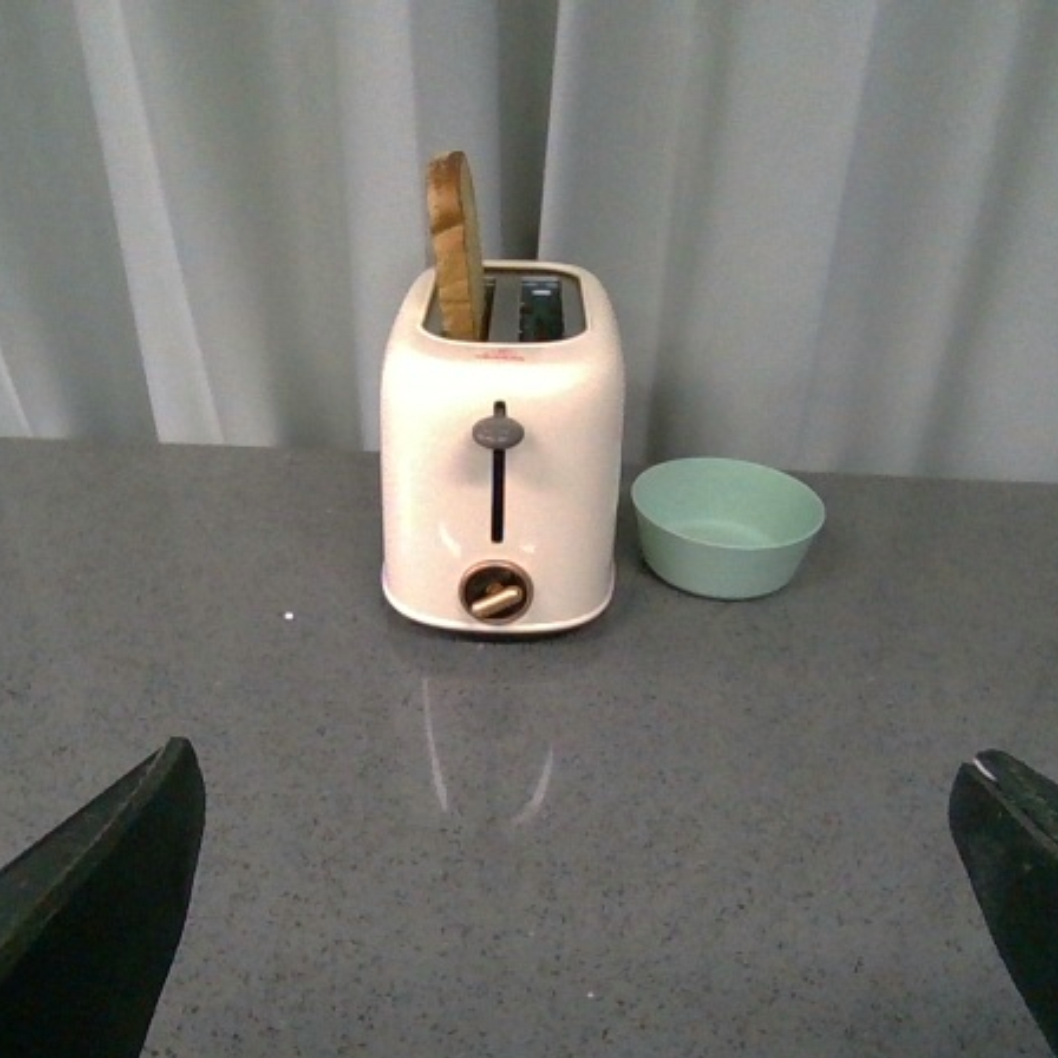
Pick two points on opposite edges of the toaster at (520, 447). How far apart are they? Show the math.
Real size ≈ 12.2 cm
Edge pixels: (381, 447), (619, 447)
Apparent size = 619 - 381 = 238 px
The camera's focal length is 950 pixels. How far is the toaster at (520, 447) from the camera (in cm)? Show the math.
Depth = focal length * real size / apparent size = 950 * 12.2 / 238 = 48.7 cm
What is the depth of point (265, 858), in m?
0.404
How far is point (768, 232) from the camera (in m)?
0.646
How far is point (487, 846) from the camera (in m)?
0.412
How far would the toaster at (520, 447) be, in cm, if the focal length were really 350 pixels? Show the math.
Depth = focal length * real size / apparent size = 350 * 12.2 / 238 = 17.9 cm
